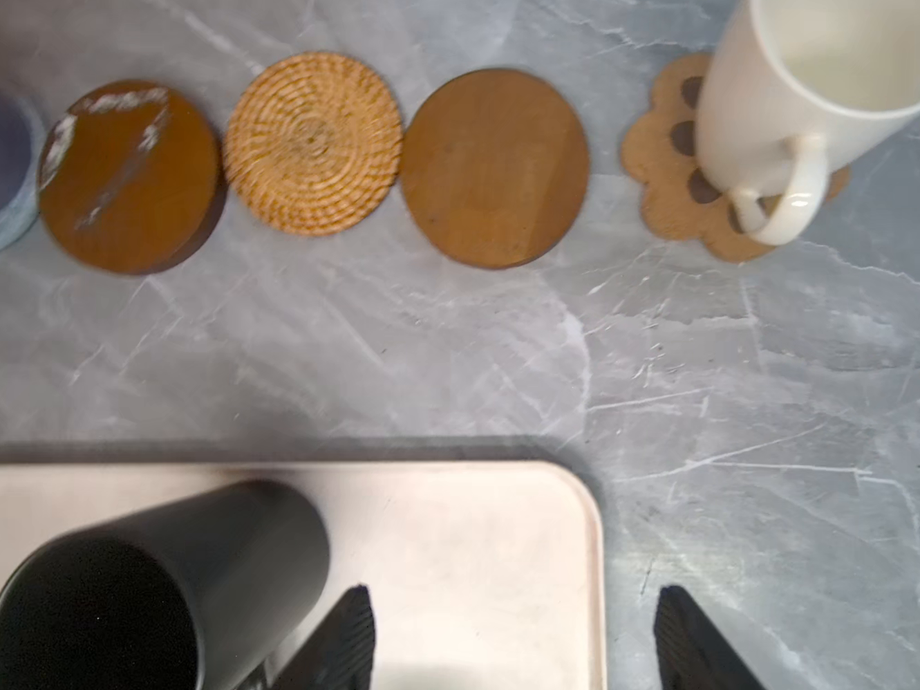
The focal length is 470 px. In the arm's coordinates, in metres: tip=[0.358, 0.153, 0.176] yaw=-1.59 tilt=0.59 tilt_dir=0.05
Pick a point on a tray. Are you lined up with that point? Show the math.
Tray: pixel (471, 543)
Spot straight below the gripper: (540, 486)
Gap right in the image ≈ -0.037 m
Gap up in the image ≈ -0.030 m
Image right, in the arm's axes = (cos(yaw), sin(yaw)) = (cos(-1.59), sin(-1.59)) = (-0.019, -1.000)
Image up, in the arm's axes = (-sin(yaw), cos(yaw)) = (1.000, -0.019)
Move = gap right * image right + gap up * image up = -0.037 * (-0.019, -1.000) + (-0.030) * (1.000, -0.019) = (-0.029, 0.038) m
Target = tip + move = (0.358, 0.153) + (-0.029, 0.038) = (0.329, 0.191) m
Length of the move = sqrt((-0.029)^2 + 0.038^2) = 0.048 m
Lined up (within 0.02 m)? 0.048 >= 0.02, so no
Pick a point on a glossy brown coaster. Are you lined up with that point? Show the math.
Glossy brown coaster: pixel (494, 169)
Spot straight below the gripper: (540, 486)
Gap right in the image ≈ -0.027 m
Gap up in the image ≈ 0.166 m
Image right, in the arm's axes = (cos(yaw), sin(yaw)) = (cos(-1.59), sin(-1.59)) = (-0.019, -1.000)
Image up, in the arm's axes = (-sin(yaw), cos(yaw)) = (1.000, -0.019)
Move = gap right * image right + gap up * image up = -0.027 * (-0.019, -1.000) + 0.166 * (1.000, -0.019) = (0.167, 0.024) m
Target = tip + move = (0.358, 0.153) + (0.167, 0.024) = (0.525, 0.177) m
Length of the move = sqrt(0.167^2 + 0.024^2) = 0.169 m
Lined up (within 0.02 m)? 0.169 >= 0.02, so no
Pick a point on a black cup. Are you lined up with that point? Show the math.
Black cup: pixel (139, 614)
Spot straight below the gripper: (540, 486)
Gap right in the image ≈ -0.188 m
Gap up in the image ≈ -0.054 m
Image right, in the arm's axes = (cos(yaw), sin(yaw)) = (cos(-1.59), sin(-1.59)) = (-0.019, -1.000)
Image up, in the arm's axes = (-sin(yaw), cos(yaw)) = (1.000, -0.019)
Move = gap right * image right + gap up * image up = -0.188 * (-0.019, -1.000) + (-0.054) * (1.000, -0.019) = (-0.050, 0.189) m
Target = tip + move = (0.358, 0.153) + (-0.050, 0.189) = (0.308, 0.342) m
Length of the move = sqrt((-0.050)^2 + 0.189^2) = 0.196 m
Lined up (within 0.02 m)? 0.196 >= 0.02, so no
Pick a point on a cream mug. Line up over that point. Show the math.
Cream mug: pixel (853, 36)
Spot straight below the gripper: (540, 486)
Gap right in the image ≈ 0.138 m
Gap up in the image ≈ 0.191 m
Image right, in the arm's axes = (cos(yaw), sin(yaw)) = (cos(-1.59), sin(-1.59)) = (-0.019, -1.000)
Image up, in the arm's axes = (-sin(yaw), cos(yaw)) = (1.000, -0.019)
Move = gap right * image right + gap up * image up = 0.138 * (-0.019, -1.000) + 0.191 * (1.000, -0.019) = (0.188, -0.142) m
Target = tip + move = (0.358, 0.153) + (0.188, -0.142) = (0.546, 0.011) m
Length of the move = sqrt(0.188^2 + (-0.142)^2) = 0.236 m
Lined up before the move (within 0.02 m)? 0.236 >= 0.02, so no
